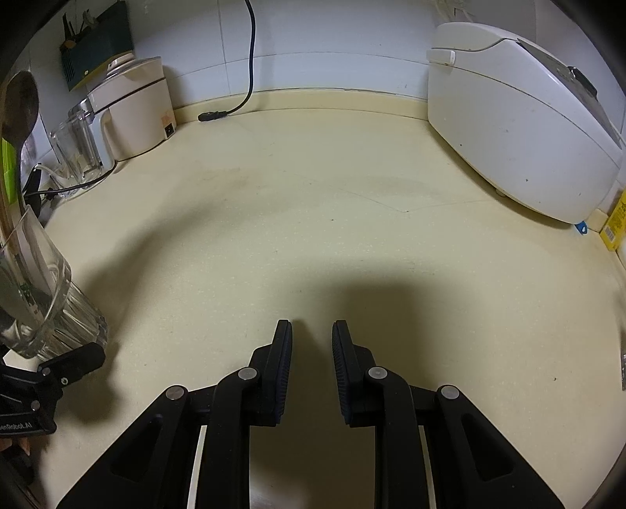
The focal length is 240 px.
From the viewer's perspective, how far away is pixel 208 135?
34.9cm

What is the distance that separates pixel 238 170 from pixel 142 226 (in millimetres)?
125

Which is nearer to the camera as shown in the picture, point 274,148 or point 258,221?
point 258,221

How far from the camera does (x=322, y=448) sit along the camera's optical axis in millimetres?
92

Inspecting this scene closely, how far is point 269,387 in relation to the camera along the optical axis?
73 millimetres

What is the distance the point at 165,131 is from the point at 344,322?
490 millimetres

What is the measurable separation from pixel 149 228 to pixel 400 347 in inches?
9.43

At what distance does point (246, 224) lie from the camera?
192mm

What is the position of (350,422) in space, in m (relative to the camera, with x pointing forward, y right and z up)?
(0.067, 0.014, -0.051)

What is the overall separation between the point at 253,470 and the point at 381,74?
55.2 centimetres

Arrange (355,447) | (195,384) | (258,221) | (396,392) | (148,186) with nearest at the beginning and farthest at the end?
1. (396,392)
2. (355,447)
3. (195,384)
4. (258,221)
5. (148,186)

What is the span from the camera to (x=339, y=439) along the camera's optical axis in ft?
0.310

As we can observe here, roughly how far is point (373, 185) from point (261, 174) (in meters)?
0.119

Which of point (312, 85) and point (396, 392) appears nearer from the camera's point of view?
point (396, 392)

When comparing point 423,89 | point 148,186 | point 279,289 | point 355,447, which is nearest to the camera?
point 355,447

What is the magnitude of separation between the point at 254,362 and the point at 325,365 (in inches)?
1.79

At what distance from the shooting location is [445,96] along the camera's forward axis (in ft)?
0.717

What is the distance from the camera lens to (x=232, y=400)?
6.3cm

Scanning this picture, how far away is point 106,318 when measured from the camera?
13.8cm

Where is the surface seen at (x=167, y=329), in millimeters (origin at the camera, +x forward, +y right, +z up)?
(135, -93, -40)

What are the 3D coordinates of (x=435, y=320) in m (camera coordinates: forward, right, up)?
(0.131, 0.077, -0.033)

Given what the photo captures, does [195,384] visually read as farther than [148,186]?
No

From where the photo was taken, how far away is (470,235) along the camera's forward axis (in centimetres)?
17.4
